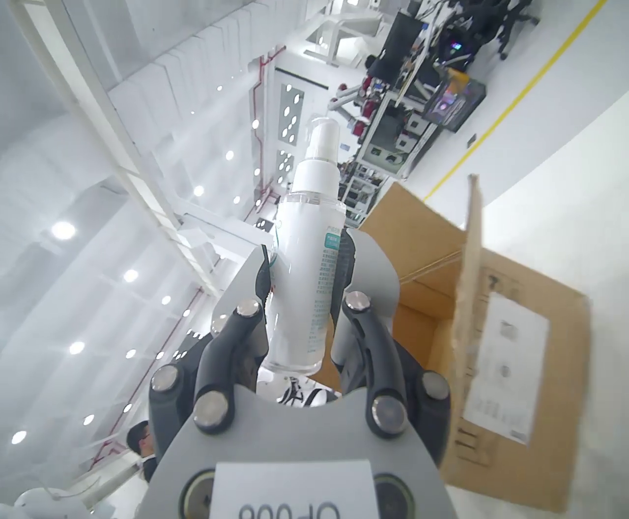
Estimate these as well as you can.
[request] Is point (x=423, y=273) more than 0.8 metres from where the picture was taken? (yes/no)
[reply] no
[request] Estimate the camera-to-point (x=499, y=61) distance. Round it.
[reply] 2.1 metres
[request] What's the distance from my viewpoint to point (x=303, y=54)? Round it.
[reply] 5.7 metres
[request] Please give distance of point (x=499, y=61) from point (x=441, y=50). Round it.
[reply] 1.2 metres
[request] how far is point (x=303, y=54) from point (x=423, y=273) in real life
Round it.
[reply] 7.3 metres
